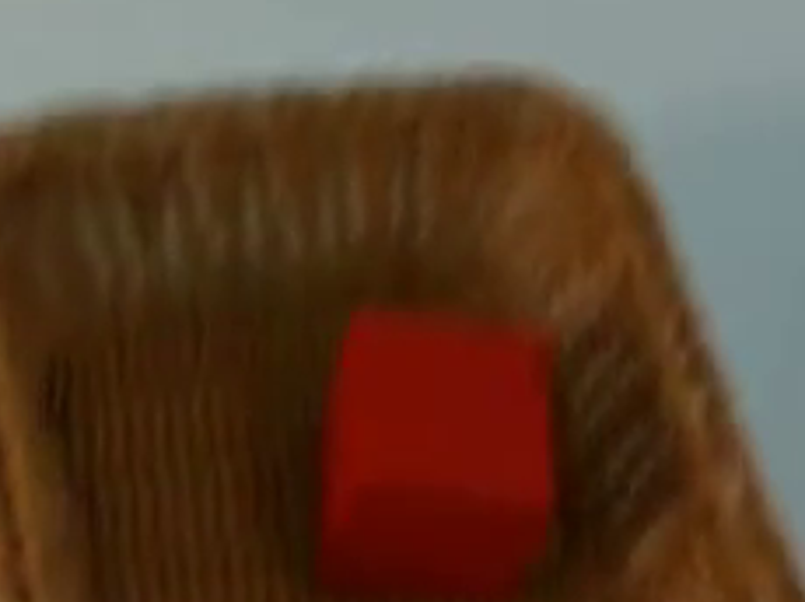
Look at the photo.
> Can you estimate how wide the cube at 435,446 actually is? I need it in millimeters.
52 mm
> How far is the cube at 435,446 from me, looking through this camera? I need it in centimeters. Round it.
50 cm
